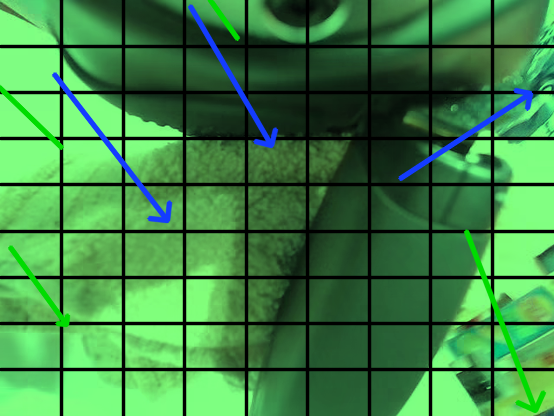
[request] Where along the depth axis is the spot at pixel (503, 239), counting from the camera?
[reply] Looks like 8.2 centimeters.
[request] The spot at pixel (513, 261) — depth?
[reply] Maybe 8.7 centimeters.
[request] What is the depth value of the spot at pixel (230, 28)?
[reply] It's 4.7 centimeters away.
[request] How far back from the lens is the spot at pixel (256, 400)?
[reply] The camera is 8.9 centimeters from the spot at pixel (256, 400).
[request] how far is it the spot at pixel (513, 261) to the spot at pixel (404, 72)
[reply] It's about 7.7 centimeters.
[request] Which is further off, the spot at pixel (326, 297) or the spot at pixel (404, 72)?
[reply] It would be the spot at pixel (326, 297).
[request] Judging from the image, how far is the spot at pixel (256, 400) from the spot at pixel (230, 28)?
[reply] About 10.5 centimeters.
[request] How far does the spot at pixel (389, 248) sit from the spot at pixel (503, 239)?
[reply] approx 4.6 centimeters
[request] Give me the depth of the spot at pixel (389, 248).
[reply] Its depth is about 6.3 centimeters.
